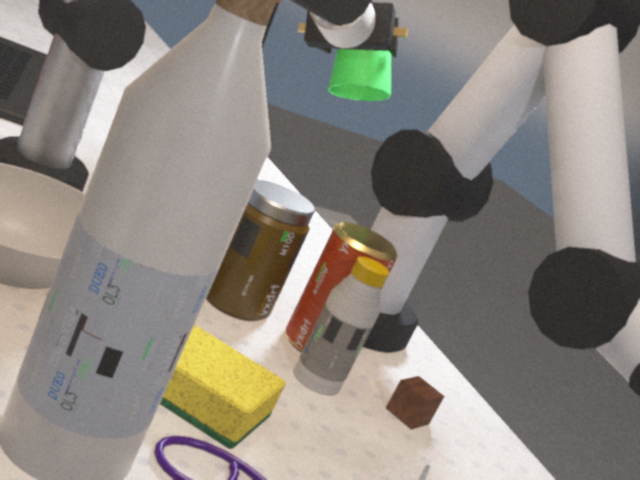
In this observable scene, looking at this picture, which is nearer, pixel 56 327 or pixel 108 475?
pixel 56 327

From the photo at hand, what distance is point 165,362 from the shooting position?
1.740 feet

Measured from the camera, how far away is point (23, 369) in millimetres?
539

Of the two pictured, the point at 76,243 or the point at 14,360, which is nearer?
the point at 76,243

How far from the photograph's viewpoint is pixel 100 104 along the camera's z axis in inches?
51.26

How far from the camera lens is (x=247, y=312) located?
0.843 m

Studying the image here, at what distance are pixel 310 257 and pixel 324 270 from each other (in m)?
0.271

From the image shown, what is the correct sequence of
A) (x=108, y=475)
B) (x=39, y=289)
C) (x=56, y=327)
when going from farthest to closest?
(x=39, y=289) > (x=108, y=475) > (x=56, y=327)

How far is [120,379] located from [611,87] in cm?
49.9

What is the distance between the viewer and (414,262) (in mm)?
912

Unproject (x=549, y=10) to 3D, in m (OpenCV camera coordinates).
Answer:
(0.200, -0.200, 0.782)

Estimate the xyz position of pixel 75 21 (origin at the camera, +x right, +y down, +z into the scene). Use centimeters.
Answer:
(-22.6, -20.2, 82.7)

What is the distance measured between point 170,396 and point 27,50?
86.7cm

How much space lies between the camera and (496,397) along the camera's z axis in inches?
119.41

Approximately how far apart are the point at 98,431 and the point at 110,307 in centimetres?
8.2

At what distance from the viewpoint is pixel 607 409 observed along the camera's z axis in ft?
11.100

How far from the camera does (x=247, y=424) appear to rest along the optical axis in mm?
652
